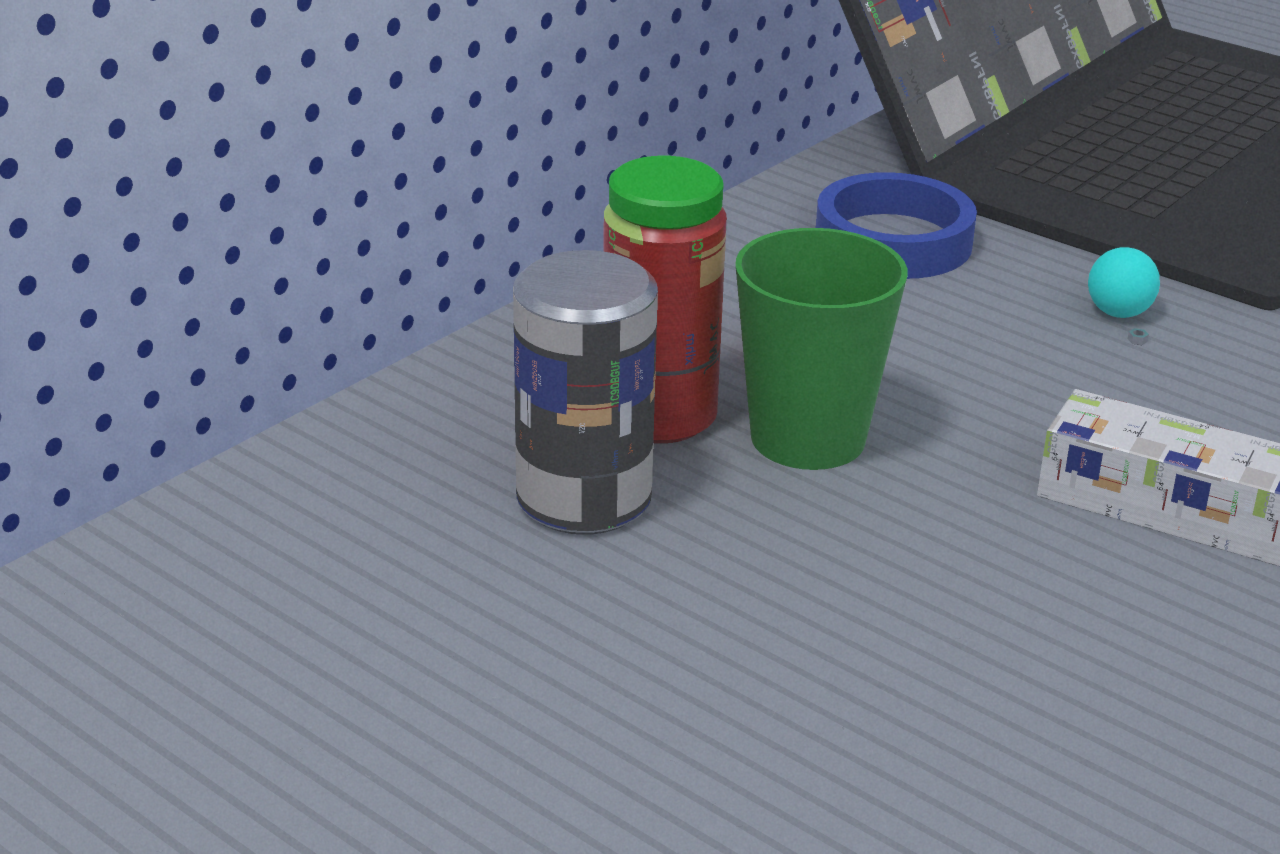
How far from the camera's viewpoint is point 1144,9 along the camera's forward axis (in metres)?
1.482

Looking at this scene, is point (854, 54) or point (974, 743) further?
point (854, 54)

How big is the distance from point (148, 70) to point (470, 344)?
24.4 cm

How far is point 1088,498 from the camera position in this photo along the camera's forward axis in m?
0.976

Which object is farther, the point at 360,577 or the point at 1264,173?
the point at 1264,173

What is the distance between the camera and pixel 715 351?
100.8 centimetres

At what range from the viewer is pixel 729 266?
1.190 metres

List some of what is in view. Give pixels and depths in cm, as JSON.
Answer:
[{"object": "nut", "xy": [1138, 336], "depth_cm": 111.8}]

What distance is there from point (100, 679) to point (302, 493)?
158mm

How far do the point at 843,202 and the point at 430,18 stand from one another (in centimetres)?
29.6

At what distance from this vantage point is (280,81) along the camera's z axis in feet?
3.990

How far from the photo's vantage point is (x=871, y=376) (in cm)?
98.3

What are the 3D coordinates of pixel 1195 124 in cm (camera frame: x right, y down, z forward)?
(37.4, -20.3, 134.9)

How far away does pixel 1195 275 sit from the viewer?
117.4cm

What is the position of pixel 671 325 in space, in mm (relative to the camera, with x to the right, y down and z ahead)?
(15, -50, 981)

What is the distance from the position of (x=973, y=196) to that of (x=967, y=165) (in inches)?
1.77

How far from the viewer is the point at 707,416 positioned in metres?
1.023

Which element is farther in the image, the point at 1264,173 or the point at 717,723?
the point at 1264,173
